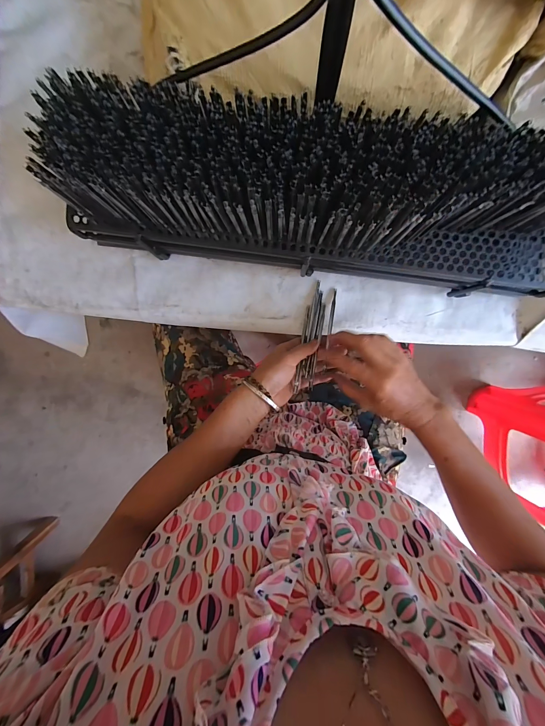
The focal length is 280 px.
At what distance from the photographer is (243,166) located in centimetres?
26.8

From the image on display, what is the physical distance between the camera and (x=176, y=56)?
335mm

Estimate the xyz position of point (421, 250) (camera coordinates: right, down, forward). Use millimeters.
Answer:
(177, -134, 338)

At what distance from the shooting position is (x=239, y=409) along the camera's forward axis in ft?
1.152

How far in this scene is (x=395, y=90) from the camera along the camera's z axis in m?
0.311

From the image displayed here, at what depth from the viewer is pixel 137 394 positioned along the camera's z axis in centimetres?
106.2

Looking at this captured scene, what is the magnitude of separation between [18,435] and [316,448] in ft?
3.948

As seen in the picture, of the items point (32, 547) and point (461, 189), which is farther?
point (32, 547)

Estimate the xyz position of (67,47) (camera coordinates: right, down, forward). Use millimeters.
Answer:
(-307, -474, 428)

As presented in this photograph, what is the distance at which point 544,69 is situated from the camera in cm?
31.6

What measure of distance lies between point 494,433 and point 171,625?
1.061m

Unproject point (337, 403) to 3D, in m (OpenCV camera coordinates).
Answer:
(0.113, 0.071, 0.491)

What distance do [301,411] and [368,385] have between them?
0.643 feet

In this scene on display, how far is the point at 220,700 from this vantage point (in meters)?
0.142

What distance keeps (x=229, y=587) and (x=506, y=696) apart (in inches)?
5.93

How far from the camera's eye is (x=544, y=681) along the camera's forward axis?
15.9 centimetres

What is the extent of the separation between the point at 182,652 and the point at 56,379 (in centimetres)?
118.7

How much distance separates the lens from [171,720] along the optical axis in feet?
0.446

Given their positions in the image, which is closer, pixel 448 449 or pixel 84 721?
pixel 84 721

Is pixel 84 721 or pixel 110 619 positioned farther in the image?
pixel 110 619

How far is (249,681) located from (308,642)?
42 mm

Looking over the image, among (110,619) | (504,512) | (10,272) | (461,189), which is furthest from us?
(10,272)

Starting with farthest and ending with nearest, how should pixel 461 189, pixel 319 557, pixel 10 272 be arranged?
pixel 10 272
pixel 461 189
pixel 319 557
